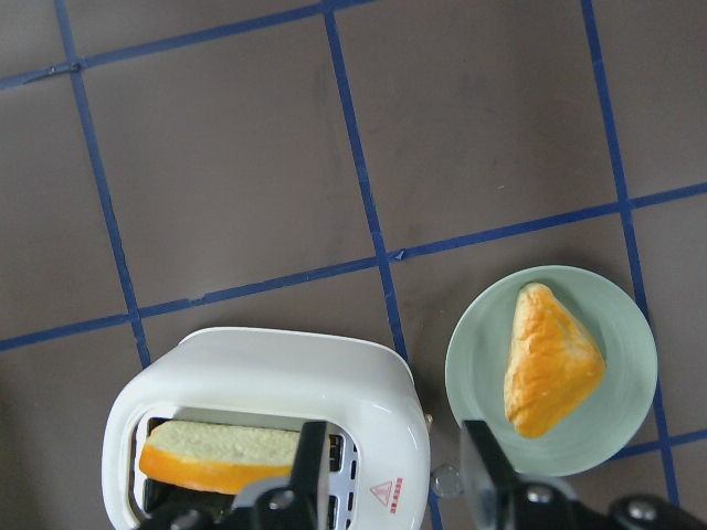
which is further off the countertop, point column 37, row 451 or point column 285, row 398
Point column 285, row 398.
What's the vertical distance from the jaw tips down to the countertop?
33.8 centimeters.
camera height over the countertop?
49.2 centimeters.
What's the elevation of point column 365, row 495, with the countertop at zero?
16.4 centimeters.
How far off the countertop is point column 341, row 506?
16.0 centimeters.
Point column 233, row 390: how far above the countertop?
15.8 centimeters.
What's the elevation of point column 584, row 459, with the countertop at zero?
2.0 centimeters.
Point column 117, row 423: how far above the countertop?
16.1 centimeters.
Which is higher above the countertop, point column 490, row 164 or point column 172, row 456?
Point column 172, row 456.
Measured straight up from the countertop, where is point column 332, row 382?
14.6 centimeters.
